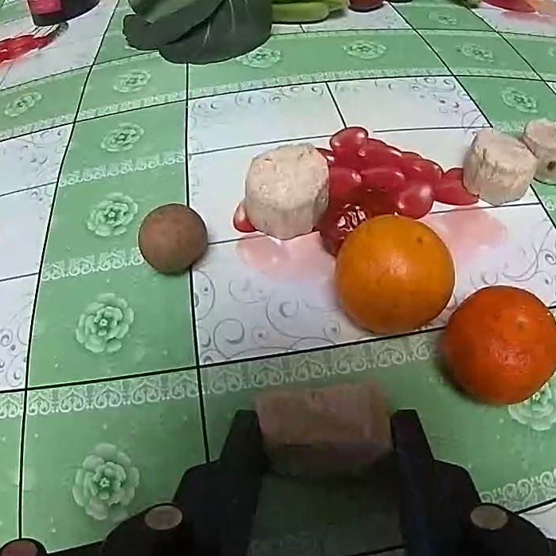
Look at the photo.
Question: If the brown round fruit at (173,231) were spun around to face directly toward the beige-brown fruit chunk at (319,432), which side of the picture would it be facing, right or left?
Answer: right

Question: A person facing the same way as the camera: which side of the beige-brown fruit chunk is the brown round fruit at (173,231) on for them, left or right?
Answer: left

